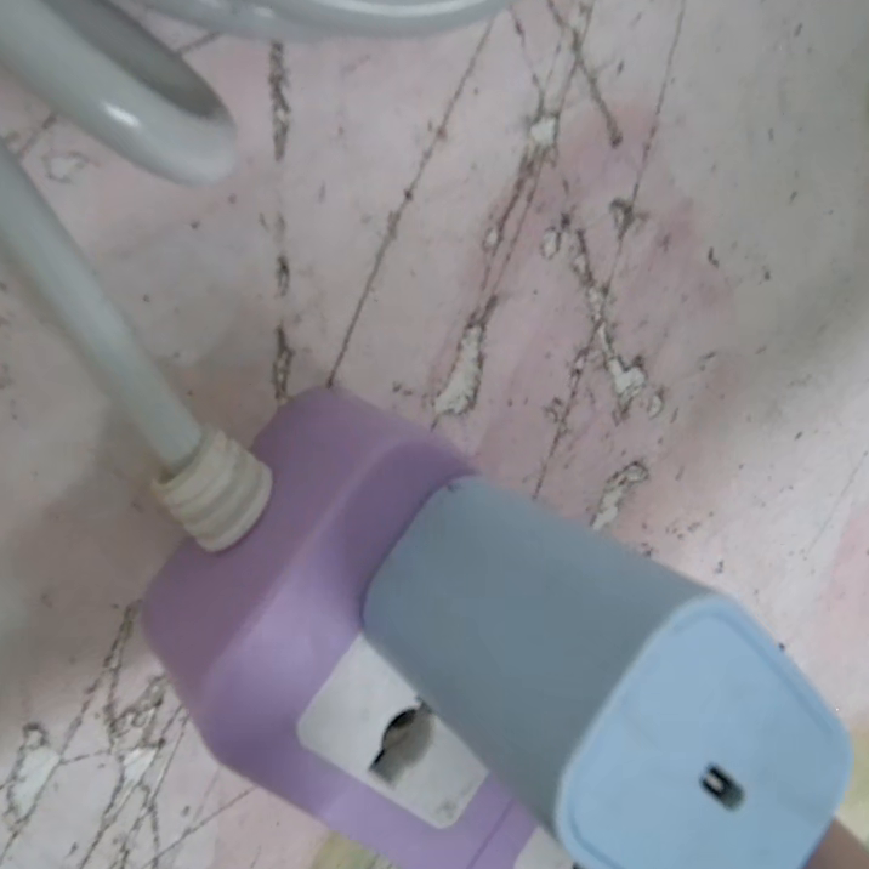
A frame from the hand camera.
The blue charger measures 1 in across.
The image puts the purple power strip at a depth of 4 in.
